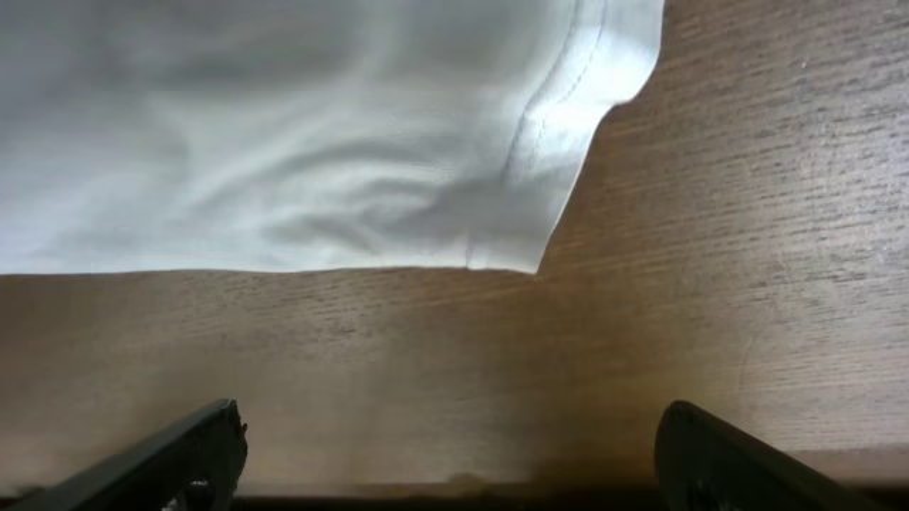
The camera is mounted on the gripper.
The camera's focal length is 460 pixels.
Prompt: Could you work out how far sideways the hand needs to shift to line up with the white cloth near (263, 135) in cm? A rough figure will do.
Response: left 6

Prompt: Distance from the jaw tips to the white cloth near (263, 135) along the approach axis in cm? A rough figure will do. Digits only.
Response: 8

